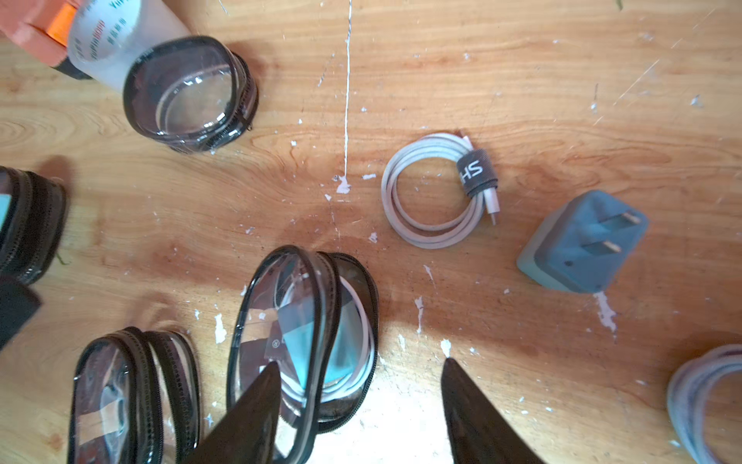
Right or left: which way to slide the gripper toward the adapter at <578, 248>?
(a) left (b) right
(b)
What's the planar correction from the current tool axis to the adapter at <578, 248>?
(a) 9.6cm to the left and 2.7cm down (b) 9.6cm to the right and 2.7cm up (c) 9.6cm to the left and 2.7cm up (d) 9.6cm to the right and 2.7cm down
(b)
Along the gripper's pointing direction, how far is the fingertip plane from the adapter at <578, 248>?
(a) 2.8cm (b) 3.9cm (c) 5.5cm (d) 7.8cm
(b)
